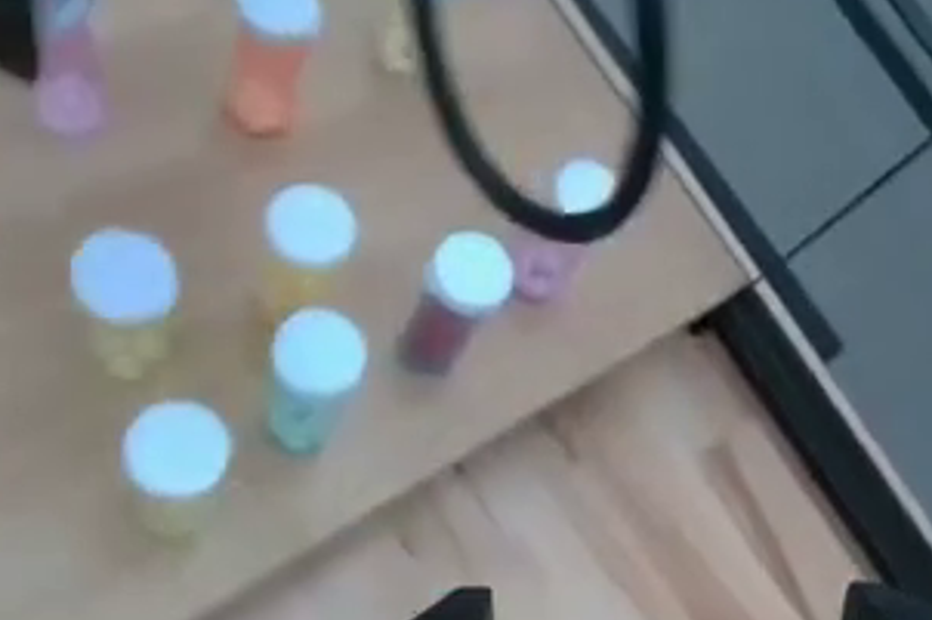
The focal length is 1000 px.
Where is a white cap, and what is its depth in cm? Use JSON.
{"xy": [177, 436], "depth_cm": 26.4}
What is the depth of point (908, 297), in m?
1.71
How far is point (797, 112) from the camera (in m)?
1.74
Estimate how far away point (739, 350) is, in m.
0.47
